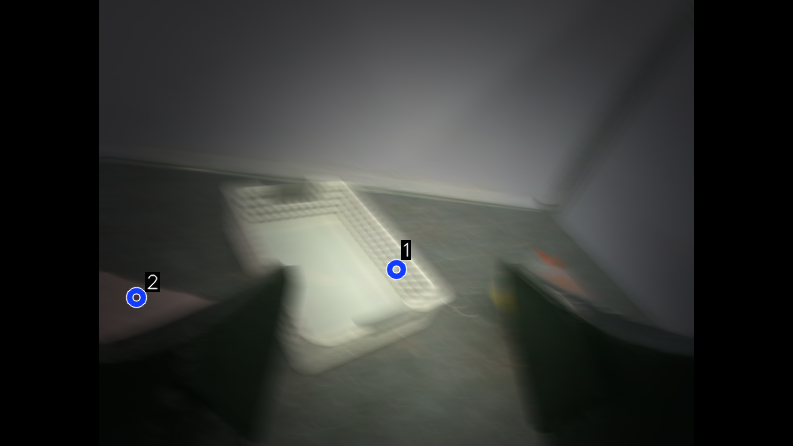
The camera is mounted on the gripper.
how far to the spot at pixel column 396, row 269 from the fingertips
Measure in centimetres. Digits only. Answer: 42.8
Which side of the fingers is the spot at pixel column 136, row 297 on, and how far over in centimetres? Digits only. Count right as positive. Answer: -31.7
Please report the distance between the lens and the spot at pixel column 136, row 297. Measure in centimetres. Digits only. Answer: 43.2
